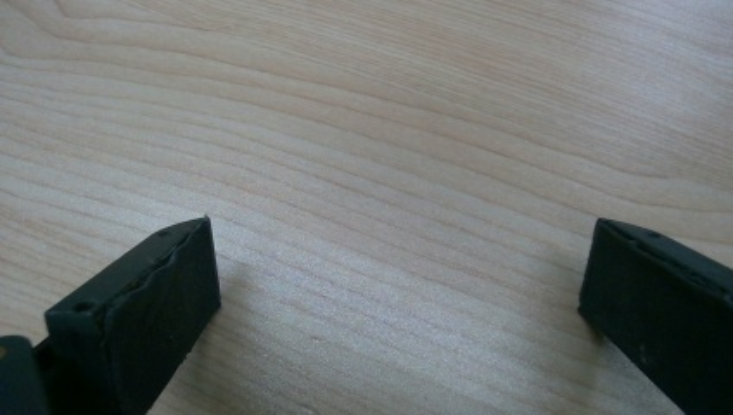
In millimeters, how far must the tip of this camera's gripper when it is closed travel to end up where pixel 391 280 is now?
18

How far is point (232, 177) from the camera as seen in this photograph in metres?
0.114

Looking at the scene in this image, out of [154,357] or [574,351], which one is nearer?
[154,357]

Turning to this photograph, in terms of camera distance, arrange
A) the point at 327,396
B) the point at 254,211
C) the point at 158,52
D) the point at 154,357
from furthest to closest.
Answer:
1. the point at 158,52
2. the point at 254,211
3. the point at 327,396
4. the point at 154,357

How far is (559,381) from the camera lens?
0.291 feet

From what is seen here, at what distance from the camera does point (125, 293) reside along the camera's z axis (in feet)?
0.186

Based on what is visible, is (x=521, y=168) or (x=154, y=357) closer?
(x=154, y=357)

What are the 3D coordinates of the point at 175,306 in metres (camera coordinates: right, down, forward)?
(-0.034, 0.018, 0.068)

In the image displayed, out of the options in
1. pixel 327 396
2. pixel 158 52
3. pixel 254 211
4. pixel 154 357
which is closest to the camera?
pixel 154 357

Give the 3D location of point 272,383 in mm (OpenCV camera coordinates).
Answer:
(-22, 42, 89)

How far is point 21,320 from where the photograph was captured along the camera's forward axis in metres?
0.096

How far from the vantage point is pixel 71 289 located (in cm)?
9.8

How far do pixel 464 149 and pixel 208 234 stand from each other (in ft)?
0.255

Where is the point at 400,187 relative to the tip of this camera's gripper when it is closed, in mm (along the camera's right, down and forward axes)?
(1, -12, -1)

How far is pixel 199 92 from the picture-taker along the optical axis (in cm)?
12.8

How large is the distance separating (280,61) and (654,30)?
140mm

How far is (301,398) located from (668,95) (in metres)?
0.149

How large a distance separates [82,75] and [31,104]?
0.018m

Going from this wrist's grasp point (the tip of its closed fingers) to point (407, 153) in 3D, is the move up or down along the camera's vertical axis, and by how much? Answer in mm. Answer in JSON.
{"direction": "up", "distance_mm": 23}

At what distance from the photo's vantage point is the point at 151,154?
0.117 metres

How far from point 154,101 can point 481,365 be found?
13.0 centimetres

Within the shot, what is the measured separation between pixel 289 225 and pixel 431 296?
43mm

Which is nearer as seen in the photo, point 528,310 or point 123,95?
point 528,310

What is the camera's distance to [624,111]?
0.405ft

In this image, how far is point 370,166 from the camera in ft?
0.376

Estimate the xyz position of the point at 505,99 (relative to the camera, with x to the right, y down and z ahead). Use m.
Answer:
(0.047, -0.036, 0.126)

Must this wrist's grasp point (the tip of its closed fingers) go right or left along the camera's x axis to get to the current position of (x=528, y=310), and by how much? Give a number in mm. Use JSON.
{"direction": "right", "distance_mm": 33}
